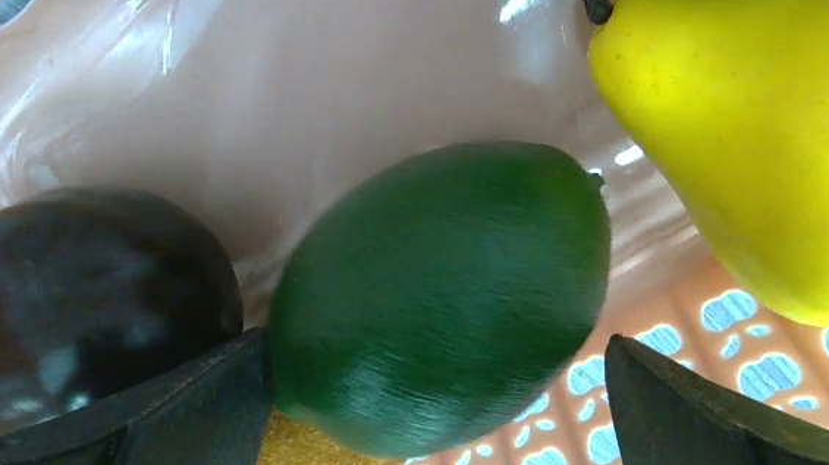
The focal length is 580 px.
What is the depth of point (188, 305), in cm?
12.8
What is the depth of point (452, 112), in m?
0.139
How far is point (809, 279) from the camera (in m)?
0.098
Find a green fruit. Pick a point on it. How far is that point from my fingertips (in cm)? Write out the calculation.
Where the fingertips would meet: pixel (437, 339), depth ~ 14.9 cm
Green fruit: pixel (443, 292), depth ~ 11.7 cm
Ahead = object depth - fingertip depth = 11.7 - 14.9 = -3.2 cm
Right of the fingertips ~ 0.2 cm
Down from the fingertips ~ -1.3 cm
Total distance = sqrt(ahead**2 + right**2 + down**2) = sqrt((-3.2)**2 + 0.2**2 + (-1.3)**2) = 3.5 cm
